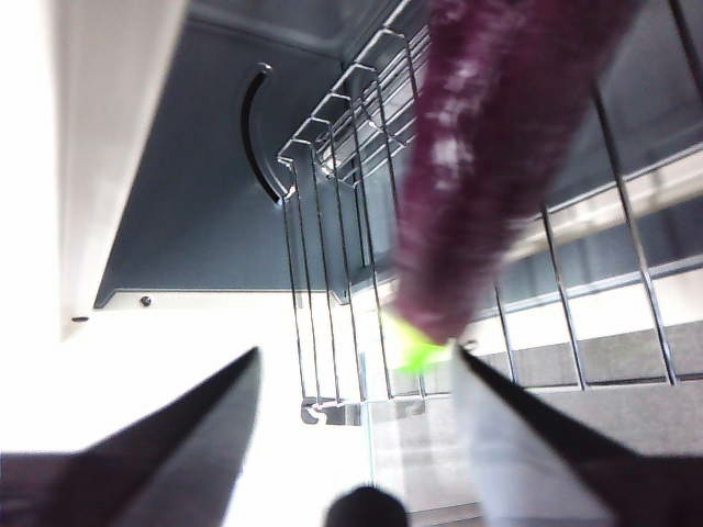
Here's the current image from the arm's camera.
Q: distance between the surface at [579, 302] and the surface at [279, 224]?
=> 19.0cm
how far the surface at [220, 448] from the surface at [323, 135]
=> 29.2cm
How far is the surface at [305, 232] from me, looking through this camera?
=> 33.2cm
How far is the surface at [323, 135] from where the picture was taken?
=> 35.0cm
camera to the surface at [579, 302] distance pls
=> 21.9cm
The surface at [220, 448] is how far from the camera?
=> 8.4cm
